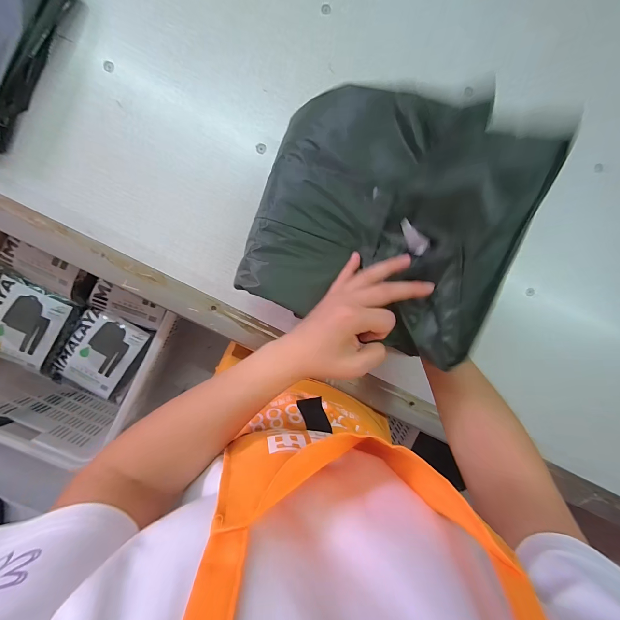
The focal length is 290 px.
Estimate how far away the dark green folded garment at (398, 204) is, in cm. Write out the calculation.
Edge pixels: (274, 159), (517, 251)
Real span ≈ 26.2 cm
Apparent span = √((517 - 274)² + (251 - 159)²) = 260 px
Depth = focal length · real span / apparent span = 290 · 26.2 / 260 = 29.2 cm
